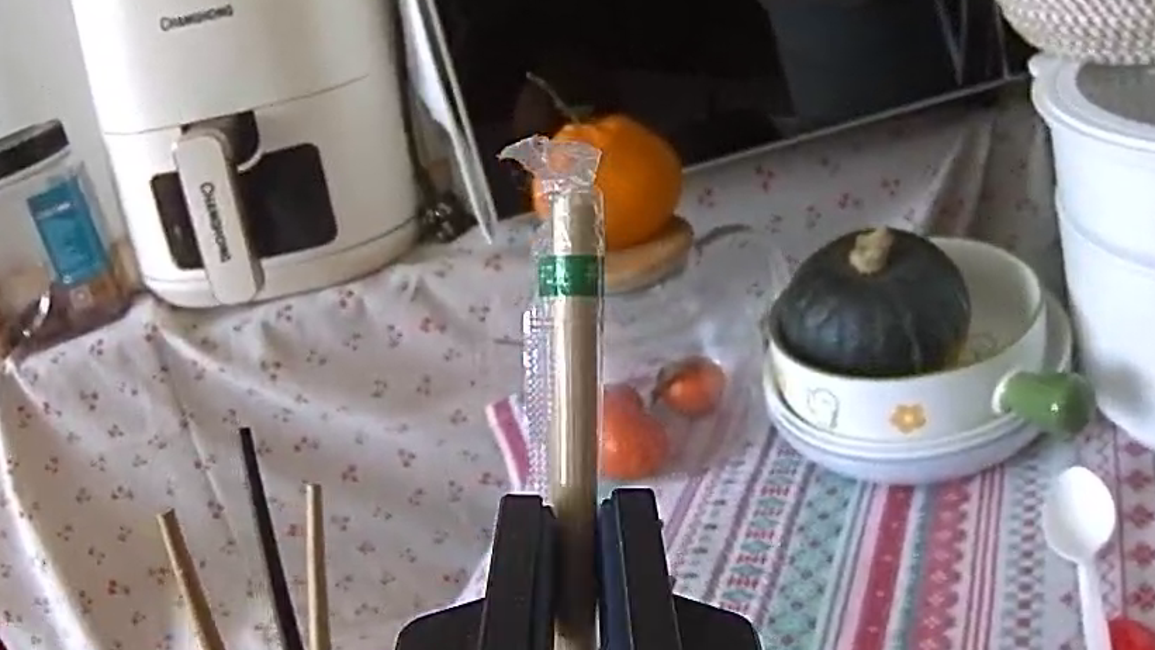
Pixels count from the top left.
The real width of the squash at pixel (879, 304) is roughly 10.5 centimetres.
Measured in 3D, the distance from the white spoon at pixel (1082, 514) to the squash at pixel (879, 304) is 14.8 centimetres.
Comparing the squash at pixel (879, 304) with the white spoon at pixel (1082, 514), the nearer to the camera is the white spoon.
